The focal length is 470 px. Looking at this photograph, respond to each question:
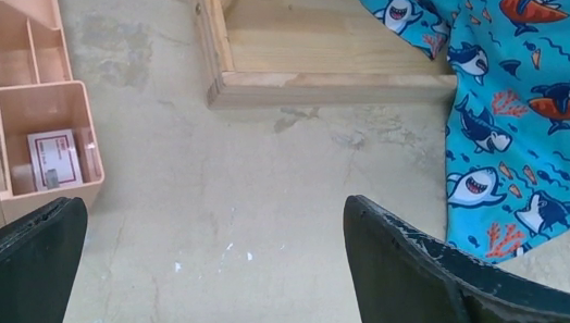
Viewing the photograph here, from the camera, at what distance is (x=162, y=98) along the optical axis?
0.467 meters

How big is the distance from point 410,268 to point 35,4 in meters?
0.437

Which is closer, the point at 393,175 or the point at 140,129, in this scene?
the point at 140,129

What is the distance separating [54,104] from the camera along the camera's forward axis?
0.357 meters

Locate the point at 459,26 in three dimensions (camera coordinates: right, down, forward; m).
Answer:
(0.224, -0.175, 0.616)

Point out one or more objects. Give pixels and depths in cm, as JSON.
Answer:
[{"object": "shorts", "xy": [552, 25], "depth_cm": 50.0}, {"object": "bench", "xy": [335, 88], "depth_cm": 52.2}, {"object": "stand", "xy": [312, 36], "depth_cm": 58.5}]

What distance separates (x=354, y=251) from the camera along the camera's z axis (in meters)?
0.140

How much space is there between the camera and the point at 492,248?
0.539 m

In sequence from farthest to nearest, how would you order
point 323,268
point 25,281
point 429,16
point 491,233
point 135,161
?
point 429,16 > point 491,233 > point 323,268 > point 135,161 > point 25,281

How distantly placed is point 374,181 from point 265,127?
144 millimetres

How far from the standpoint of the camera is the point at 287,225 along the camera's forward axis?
483 millimetres

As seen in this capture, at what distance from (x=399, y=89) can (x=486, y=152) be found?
13.3 centimetres

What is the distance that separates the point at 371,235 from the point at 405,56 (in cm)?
57.0

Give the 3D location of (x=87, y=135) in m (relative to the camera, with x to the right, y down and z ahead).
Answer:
(-0.152, -0.020, 0.346)

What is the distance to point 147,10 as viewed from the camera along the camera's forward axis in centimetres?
49.4

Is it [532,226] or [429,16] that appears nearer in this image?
[532,226]

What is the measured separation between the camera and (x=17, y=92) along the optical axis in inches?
12.72

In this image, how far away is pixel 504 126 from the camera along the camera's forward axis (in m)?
0.581
